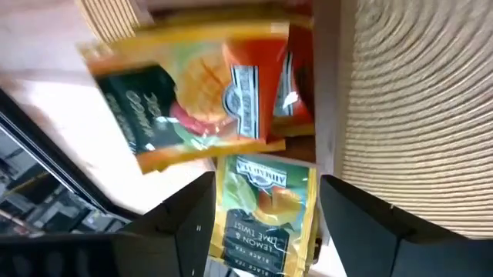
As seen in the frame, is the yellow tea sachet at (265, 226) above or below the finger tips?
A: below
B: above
A
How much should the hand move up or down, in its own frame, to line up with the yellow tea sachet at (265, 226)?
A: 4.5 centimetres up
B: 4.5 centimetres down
B
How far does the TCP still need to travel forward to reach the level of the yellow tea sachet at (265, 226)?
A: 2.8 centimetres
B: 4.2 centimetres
A
